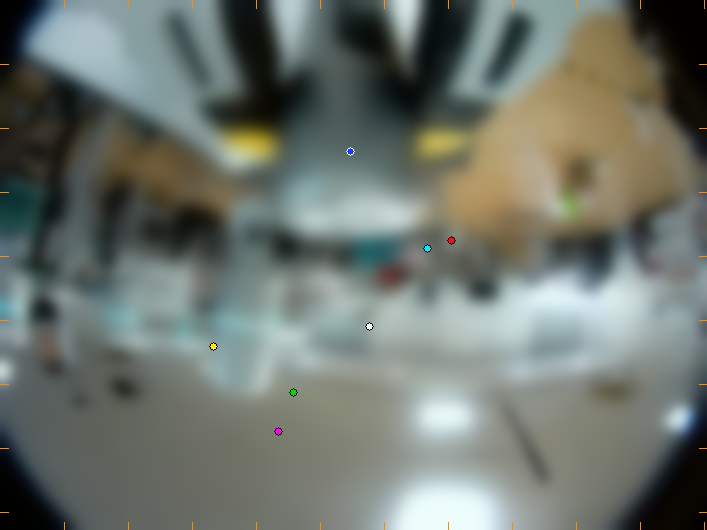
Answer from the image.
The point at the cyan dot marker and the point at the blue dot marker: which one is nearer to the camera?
point at the blue dot marker

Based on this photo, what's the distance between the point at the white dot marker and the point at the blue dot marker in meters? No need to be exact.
5.2

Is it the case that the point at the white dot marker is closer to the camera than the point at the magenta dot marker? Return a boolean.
false

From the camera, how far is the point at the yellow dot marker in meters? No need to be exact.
0.3

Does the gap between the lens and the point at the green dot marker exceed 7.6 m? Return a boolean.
false

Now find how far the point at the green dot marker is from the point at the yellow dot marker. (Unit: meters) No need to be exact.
3.5

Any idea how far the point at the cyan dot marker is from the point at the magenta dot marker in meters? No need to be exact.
2.4

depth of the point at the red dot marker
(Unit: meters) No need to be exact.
1.5

